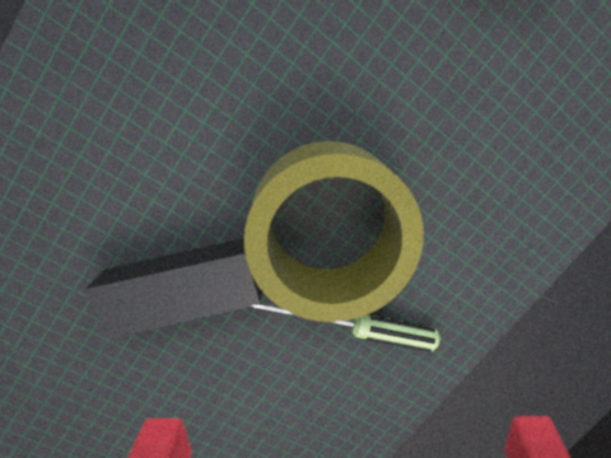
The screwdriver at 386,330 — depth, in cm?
Looks like 28.7 centimeters.
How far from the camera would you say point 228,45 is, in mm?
Somewhere near 240 millimeters.
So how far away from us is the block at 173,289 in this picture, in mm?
About 258 millimeters.
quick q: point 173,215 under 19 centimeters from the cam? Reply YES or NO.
NO
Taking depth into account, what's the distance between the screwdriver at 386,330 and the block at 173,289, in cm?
Around 14.3 centimeters.
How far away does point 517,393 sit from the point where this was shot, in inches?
13.2 inches from the camera.
